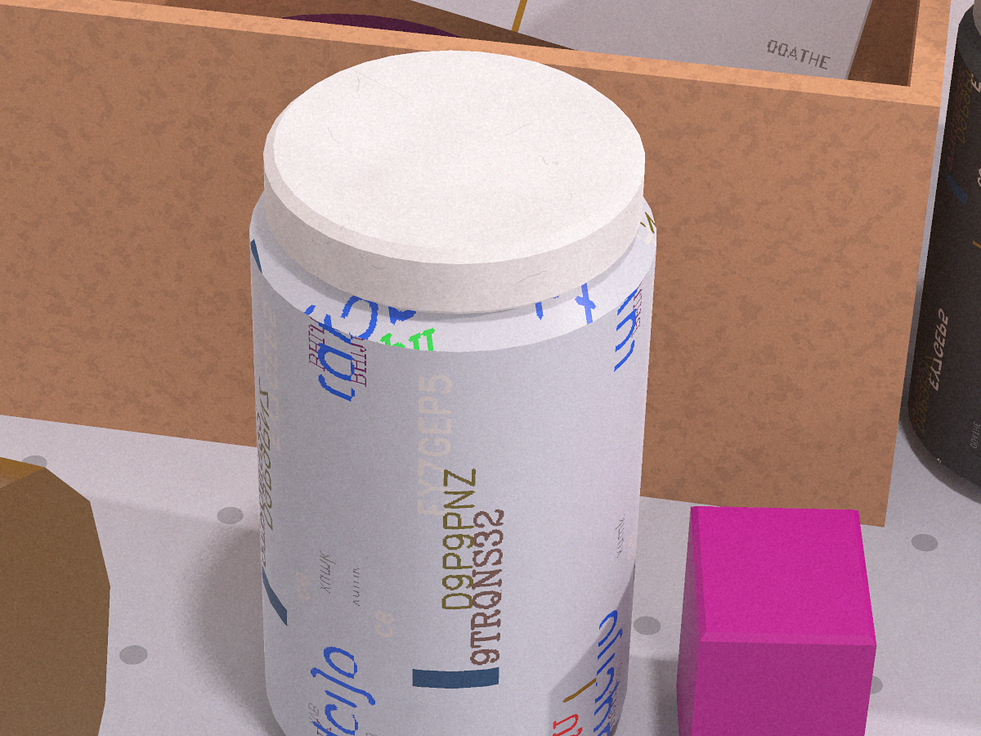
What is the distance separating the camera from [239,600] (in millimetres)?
688

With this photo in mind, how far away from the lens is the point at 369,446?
0.574 meters

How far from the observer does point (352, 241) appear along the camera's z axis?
552 millimetres

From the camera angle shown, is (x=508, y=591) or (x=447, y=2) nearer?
(x=508, y=591)

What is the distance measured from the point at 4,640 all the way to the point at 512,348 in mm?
123

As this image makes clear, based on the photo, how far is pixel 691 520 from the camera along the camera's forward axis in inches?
24.86

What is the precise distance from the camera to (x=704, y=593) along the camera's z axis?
610mm

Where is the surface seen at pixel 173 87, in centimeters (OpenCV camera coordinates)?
(-7.2, -6.4, 67.3)

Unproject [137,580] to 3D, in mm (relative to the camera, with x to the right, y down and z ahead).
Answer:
(-83, 50, 693)

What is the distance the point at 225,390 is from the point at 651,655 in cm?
12.8

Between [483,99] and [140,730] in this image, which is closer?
[483,99]

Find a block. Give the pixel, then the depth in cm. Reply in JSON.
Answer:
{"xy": [775, 624], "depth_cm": 60.3}

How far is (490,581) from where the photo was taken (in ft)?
1.944

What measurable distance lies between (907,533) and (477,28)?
251 mm

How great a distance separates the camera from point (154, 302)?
0.712 m

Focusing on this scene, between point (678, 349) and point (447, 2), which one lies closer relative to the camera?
point (678, 349)

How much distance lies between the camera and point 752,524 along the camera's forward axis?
0.628 m

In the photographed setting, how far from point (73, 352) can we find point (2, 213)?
4.2 cm
